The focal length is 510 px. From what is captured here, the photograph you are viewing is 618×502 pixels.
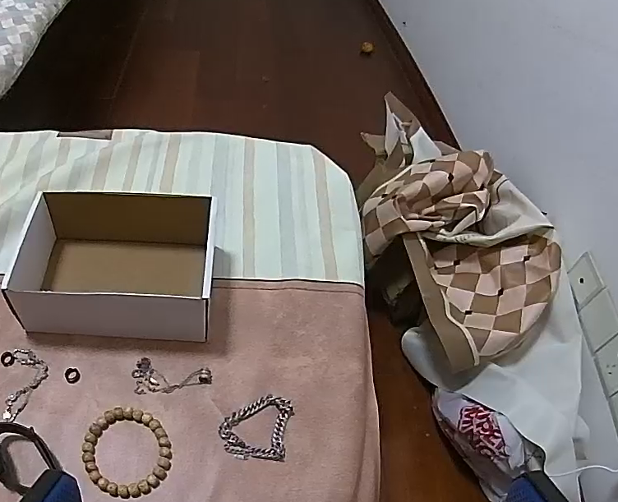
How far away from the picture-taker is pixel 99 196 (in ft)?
1.52

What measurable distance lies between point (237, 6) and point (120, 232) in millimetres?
1778

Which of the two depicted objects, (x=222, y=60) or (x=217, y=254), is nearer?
(x=217, y=254)

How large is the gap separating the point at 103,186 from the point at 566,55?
89.6 centimetres

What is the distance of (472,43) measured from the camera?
128.3 cm

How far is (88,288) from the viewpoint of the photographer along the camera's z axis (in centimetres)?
46.1

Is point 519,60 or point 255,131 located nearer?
point 519,60

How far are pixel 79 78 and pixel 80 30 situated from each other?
0.38 m

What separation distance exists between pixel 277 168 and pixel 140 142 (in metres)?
0.17

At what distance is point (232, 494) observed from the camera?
362 millimetres

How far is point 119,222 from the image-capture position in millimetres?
489

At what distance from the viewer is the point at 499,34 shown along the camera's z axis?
114.2cm

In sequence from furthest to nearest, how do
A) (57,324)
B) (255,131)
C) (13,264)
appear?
(255,131) > (57,324) > (13,264)

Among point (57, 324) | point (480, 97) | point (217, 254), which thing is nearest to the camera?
point (57, 324)

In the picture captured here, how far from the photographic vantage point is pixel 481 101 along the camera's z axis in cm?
125.7

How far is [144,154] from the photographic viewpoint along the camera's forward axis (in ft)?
1.94

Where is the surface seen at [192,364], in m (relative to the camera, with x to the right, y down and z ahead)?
(-0.102, 0.098, 0.430)

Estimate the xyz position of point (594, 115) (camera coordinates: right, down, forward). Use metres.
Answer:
(0.531, -0.273, 0.823)

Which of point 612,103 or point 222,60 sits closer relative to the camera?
point 612,103

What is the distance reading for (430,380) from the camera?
0.90 m

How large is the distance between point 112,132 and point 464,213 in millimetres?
614

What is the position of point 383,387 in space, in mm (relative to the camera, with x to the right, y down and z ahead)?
(143, 257, 935)

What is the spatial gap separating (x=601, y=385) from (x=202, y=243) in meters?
0.71
